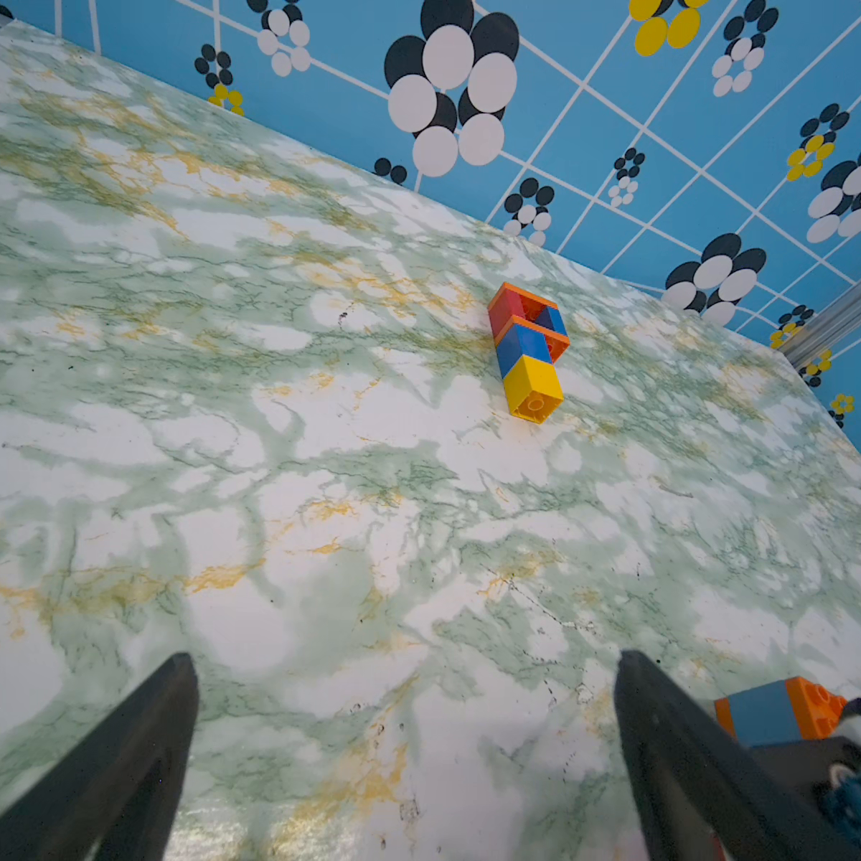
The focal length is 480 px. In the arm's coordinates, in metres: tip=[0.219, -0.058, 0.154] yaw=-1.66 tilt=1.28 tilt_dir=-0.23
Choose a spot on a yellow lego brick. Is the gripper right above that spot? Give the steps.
Yellow lego brick: at (534, 392)
Going straight down, the gripper lands at: (240, 792)
Offset right in the image ≈ 0.172 m
Offset up in the image ≈ 0.247 m
Image right, in the arm's axes = (cos(yaw), sin(yaw)) = (cos(-1.66), sin(-1.66)) = (-0.089, -0.996)
Image up, in the arm's axes = (-sin(yaw), cos(yaw)) = (0.996, -0.089)
Move = offset right × image right + offset up × image up = 0.172 × (-0.089, -0.996) + 0.247 × (0.996, -0.089) = (0.231, -0.193) m
Target = tip + move = (0.219, -0.058) + (0.231, -0.193) = (0.450, -0.251) m
Length of the move = √(0.231² + (-0.193)²) = 0.301 m
Lined up (within 0.02 m)? 0.301 ≥ 0.02, so no
